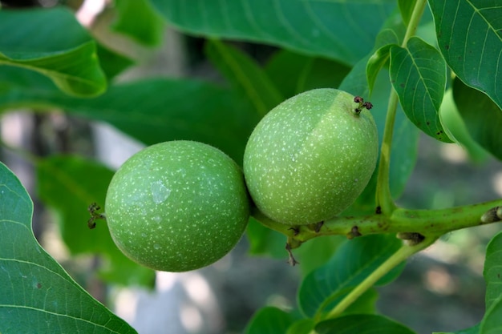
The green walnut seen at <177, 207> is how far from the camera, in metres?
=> 0.290 metres
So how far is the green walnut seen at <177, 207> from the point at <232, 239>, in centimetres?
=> 2.1 centimetres
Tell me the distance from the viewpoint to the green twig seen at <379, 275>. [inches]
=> 12.6 inches
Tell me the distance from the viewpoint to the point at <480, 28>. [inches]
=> 11.5 inches
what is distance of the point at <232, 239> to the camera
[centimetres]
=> 29.8 centimetres
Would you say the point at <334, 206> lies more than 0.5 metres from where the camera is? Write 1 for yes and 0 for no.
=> 0
